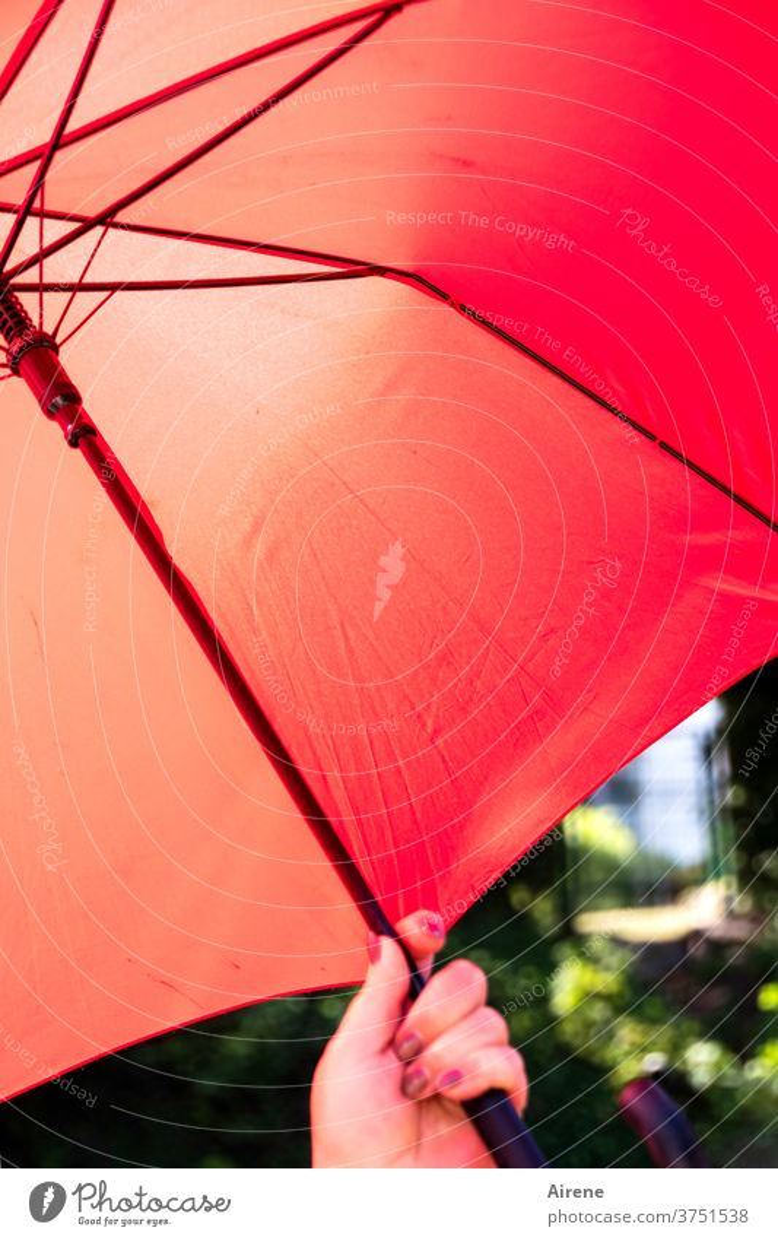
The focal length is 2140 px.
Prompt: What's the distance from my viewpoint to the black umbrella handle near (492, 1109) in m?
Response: Estimated at 0.96m.

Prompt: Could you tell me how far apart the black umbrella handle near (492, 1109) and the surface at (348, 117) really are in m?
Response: Looks like 0.57m.

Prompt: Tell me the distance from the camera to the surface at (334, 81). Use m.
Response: I'd say 1.21m.

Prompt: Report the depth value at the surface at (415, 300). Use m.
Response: I'd say 1.30m.

